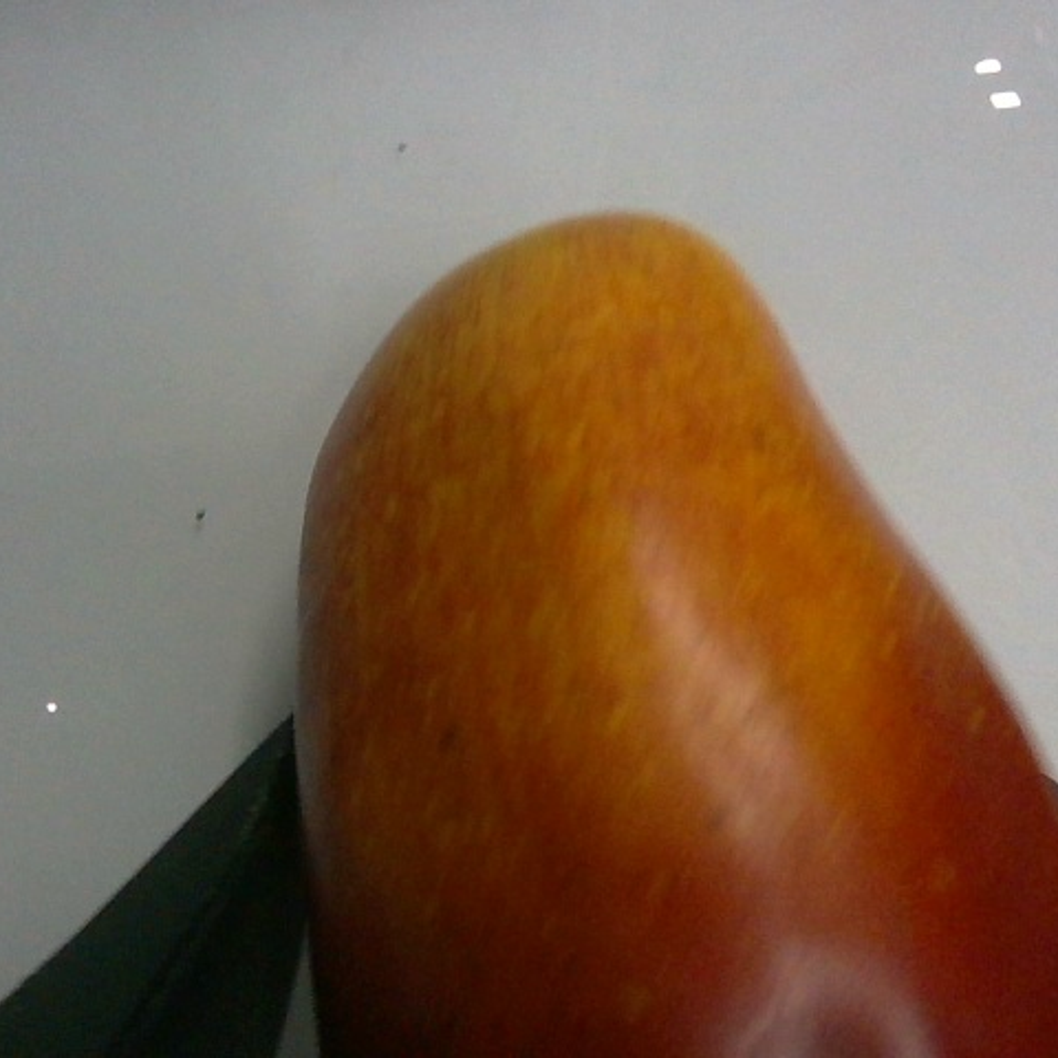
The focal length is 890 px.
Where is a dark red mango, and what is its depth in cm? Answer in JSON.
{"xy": [662, 686], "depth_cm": 5.9}
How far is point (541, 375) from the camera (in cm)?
7.0
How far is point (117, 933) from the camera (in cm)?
6.7
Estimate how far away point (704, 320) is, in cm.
7.6
